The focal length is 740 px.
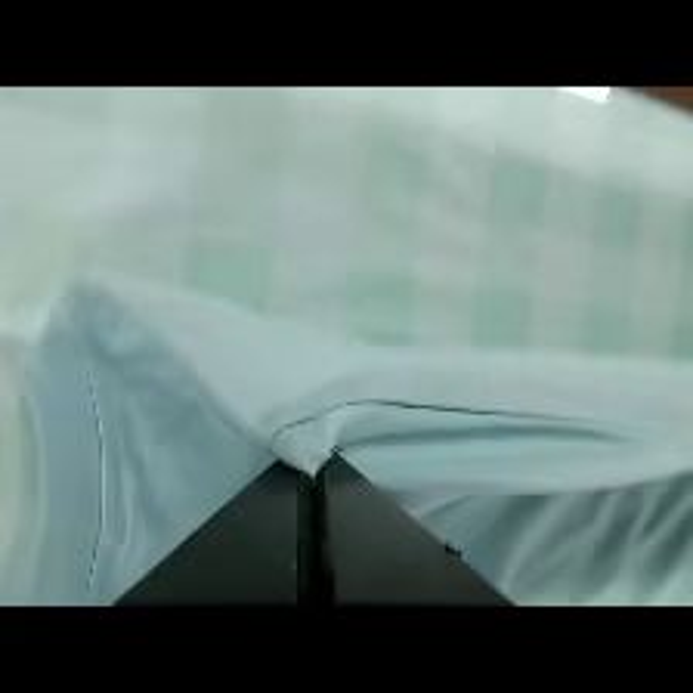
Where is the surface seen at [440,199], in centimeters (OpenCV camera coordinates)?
(5.7, -7.7, 36.1)

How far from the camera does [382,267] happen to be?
0.348 meters

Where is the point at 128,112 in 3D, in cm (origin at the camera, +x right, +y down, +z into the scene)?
(-7.6, -9.7, 29.2)

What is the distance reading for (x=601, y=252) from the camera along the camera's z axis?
41.2 centimetres

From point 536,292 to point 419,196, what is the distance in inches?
3.45

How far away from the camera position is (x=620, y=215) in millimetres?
416

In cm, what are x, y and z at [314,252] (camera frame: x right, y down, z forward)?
(-0.4, -4.8, 33.2)

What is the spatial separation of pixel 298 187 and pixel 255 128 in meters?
0.031

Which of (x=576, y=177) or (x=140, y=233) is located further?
(x=576, y=177)

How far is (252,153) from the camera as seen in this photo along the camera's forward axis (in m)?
0.316

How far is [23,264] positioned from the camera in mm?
276

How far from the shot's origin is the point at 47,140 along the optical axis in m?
0.279

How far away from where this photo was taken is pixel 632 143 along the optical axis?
418 mm

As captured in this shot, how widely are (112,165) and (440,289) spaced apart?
0.164 m

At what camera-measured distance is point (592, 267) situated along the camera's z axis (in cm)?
40.9

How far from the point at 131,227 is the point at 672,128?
1.058ft

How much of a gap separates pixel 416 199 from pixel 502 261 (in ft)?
0.198

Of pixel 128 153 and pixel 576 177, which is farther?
pixel 576 177

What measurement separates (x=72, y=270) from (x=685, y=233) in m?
0.350

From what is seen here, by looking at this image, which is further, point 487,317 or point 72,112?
point 487,317

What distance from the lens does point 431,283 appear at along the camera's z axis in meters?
0.362
